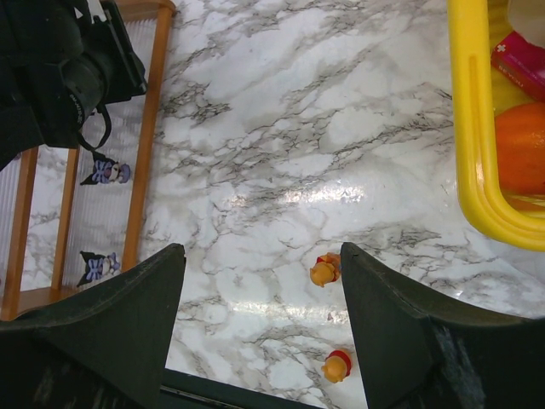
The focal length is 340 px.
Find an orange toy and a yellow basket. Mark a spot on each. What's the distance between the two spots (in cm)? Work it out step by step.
Orange toy: pixel (337, 366), depth ≈ 34.8 cm
Yellow basket: pixel (512, 219), depth ≈ 12.2 cm
Offset across the image ≈ 16.5 cm
Depth offset = 34.8 - 12.2 = 22.6 cm
Distance = √(offset across the image² + depth offset²) = √(16.5² + 22.6²) = 28.0 cm
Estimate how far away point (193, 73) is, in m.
0.49
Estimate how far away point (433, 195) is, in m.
0.35
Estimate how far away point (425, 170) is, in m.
0.36
